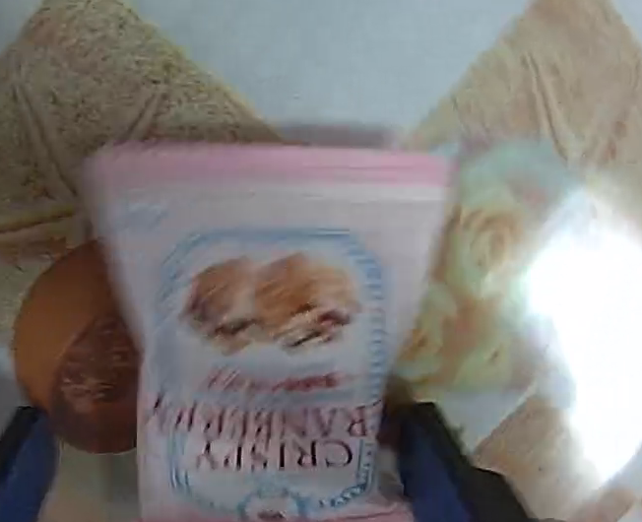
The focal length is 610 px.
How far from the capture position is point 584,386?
131 millimetres

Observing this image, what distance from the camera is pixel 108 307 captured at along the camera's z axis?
10.7 centimetres

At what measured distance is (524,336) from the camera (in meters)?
0.124

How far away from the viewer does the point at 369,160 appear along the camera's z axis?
0.104 meters

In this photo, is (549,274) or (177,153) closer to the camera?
(177,153)

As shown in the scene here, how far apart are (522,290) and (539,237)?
0.037 ft

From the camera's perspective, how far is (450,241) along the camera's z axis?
0.373ft

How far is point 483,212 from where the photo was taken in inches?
4.45

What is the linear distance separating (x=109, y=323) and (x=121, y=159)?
0.032 metres

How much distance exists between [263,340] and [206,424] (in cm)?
2.1

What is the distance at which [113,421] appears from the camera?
0.115m

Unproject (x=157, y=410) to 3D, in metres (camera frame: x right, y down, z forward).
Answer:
(-0.031, 0.029, 0.111)

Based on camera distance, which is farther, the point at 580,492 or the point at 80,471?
the point at 580,492

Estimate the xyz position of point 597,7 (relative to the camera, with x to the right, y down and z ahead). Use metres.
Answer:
(0.056, -0.049, 0.103)

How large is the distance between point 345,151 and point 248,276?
27 mm

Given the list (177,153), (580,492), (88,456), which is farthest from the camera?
(580,492)

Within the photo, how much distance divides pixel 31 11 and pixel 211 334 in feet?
0.216

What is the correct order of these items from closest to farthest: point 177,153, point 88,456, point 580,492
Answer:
point 177,153 < point 88,456 < point 580,492

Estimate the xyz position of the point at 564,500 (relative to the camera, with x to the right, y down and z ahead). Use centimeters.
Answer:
(6.6, 6.2, 14.3)

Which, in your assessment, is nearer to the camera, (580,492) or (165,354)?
(165,354)

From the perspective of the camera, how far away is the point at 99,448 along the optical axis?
117 mm

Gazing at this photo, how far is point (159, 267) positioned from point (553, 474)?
108 mm

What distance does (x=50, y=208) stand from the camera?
3.94 inches
